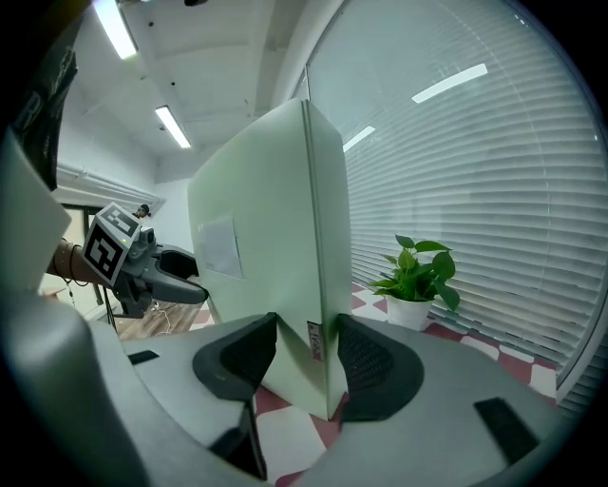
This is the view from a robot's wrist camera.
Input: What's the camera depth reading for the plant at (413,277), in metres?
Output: 0.238
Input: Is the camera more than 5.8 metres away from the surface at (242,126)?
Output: no
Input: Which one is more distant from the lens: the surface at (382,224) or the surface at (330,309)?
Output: surface at (382,224)
